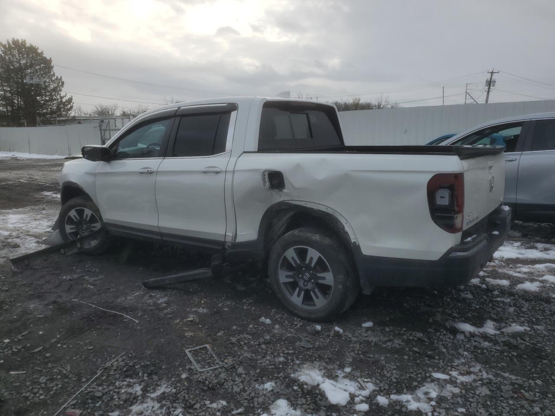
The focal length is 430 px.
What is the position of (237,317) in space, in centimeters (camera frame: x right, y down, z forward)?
(-35, 96, 380)

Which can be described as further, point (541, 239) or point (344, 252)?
point (541, 239)

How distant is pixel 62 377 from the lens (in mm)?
2924

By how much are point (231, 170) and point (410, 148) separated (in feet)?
5.11

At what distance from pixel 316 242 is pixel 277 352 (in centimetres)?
89

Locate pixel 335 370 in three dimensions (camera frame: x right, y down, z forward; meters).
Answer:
(0.40, 1.11, 2.95)

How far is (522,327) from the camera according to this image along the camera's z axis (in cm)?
353

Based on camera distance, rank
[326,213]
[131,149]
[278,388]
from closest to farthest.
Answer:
[278,388] < [326,213] < [131,149]

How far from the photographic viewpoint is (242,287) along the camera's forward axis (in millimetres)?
4520

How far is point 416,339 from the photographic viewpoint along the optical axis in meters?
3.36

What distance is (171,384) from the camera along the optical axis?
111 inches

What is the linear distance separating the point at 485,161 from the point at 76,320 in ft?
12.0

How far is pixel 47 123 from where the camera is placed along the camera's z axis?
4806 centimetres

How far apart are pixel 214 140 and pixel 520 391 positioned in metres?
3.12

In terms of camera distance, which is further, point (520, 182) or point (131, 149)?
point (520, 182)

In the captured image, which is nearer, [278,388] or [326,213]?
[278,388]

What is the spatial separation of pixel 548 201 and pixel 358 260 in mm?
3941

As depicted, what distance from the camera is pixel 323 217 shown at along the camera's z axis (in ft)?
11.2

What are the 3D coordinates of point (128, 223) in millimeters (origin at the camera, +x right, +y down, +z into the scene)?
(-1694, 175, 4914)

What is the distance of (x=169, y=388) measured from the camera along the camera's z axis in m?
2.78

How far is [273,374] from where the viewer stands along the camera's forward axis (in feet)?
9.59

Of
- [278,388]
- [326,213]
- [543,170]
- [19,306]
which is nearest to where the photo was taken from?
[278,388]

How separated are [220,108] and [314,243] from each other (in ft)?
5.48
